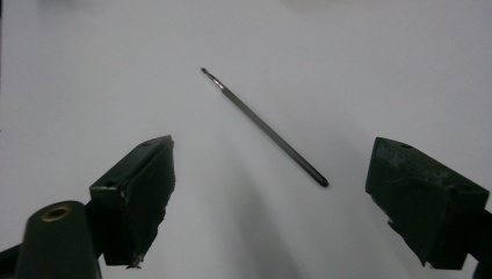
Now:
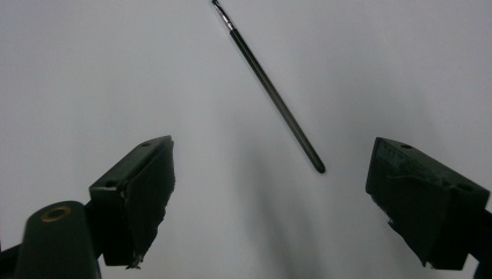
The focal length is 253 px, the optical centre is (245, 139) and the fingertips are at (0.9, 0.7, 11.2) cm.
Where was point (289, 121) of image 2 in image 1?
[285, 148]
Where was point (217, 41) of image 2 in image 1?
[209, 96]
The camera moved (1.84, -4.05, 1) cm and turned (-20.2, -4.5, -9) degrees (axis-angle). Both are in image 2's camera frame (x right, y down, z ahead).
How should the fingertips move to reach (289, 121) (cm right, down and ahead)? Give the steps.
Same point in image 1: (285, 148)
Lens distortion: small
Corrected for the turn = (285, 148) rotated by (20.2, 4.5, 9) degrees = (314, 64)
Shift in y = 64 - 121 = -57 px
Pixels from centre = 64 - 139 = -75 px
Depth = (focal length * move down - pixels from centre * move ahead) / shift = (253 * (-4.05) - (-75) * 1) / (-57) = (-1024.65 - (-75)) / (-57) = -949.65 / (-57) = 16.7 cm
Right of the camera = (x - centre x) * depth / focal length = (289 - 245) * 16.7 / 253 = 2.9 cm
Down from the camera = (y - centre y) * depth / focal length = (121 - 139) * 16.7 / 253 = -1.2 cm
From the fingertips = (right, down, depth) - fingertips = (2.9, -1.2, 16.7) - (0.9, 0.7, 11.2) = (2.0, -1.9, 5.5) cm
Would the fingertips close on that exact spot? no
